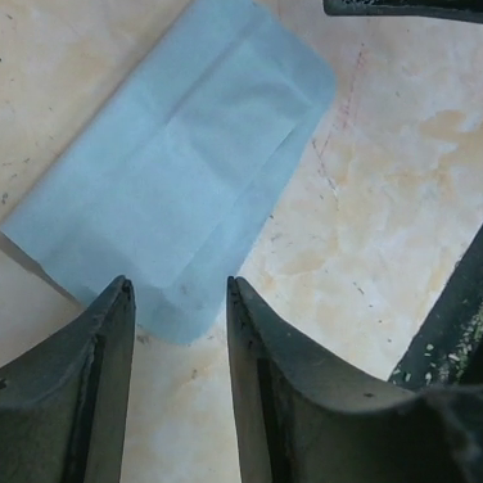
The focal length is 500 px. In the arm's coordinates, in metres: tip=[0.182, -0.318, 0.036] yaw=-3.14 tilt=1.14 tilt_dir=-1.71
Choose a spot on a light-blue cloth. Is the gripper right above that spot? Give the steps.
Light-blue cloth: at (163, 193)
Going straight down, the gripper lands at: (160, 298)
Offset right in the picture ≈ 0.000 m
Offset up in the picture ≈ 0.036 m
Picture right, in the arm's axes = (cos(yaw), sin(yaw)) = (cos(-3.14), sin(-3.14)) = (-1.000, -0.002)
Picture up, in the arm's axes = (-sin(yaw), cos(yaw)) = (0.002, -1.000)
Move = offset right × picture right + offset up × picture up = 0.000 × (-1.000, -0.002) + 0.036 × (0.002, -1.000) = (0.000, -0.036) m
New position = tip + move = (0.182, -0.318) + (0.000, -0.036) = (0.182, -0.354) m
Length of the move = √(0.000² + (-0.036)²) = 0.036 m
Lined up (within 0.02 m)? 0.036 ≥ 0.02, so no
